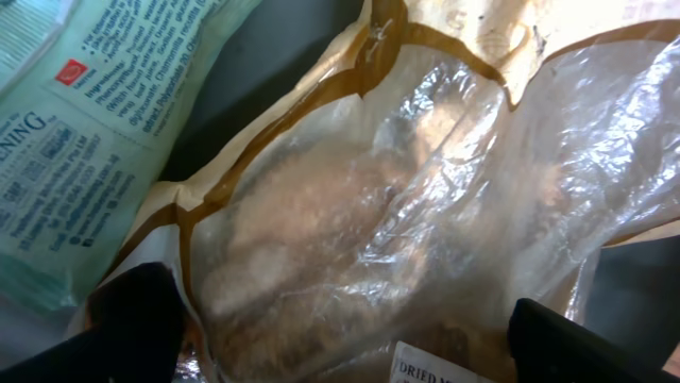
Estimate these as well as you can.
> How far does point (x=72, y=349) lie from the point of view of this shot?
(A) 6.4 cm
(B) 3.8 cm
(A)
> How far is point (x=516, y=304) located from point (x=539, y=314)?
1.0 cm
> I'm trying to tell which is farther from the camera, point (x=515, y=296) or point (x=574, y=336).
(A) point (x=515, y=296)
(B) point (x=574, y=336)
(A)
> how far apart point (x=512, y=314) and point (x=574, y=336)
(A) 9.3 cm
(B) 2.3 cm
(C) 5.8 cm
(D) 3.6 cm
(B)
